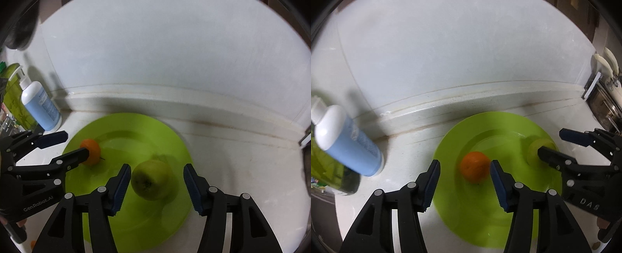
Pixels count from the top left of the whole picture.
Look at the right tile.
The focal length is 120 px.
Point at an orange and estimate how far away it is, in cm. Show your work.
Location: (475, 167)
Edge pixels: (462, 158), (488, 176)
Apparent size = √((488 − 462)² + (176 − 158)²) = 32 px
Physical size ≈ 3.9 cm
Distance from the camera = focal length × physical size ÷ apparent size = 120 × 3.9 ÷ 32 = 14.6 cm
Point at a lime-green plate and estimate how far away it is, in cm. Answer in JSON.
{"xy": [447, 140], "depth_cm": 17.7}
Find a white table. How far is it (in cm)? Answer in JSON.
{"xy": [404, 152], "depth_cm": 18.7}
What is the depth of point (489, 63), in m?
0.164
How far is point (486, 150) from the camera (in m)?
0.186
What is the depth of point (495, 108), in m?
0.236
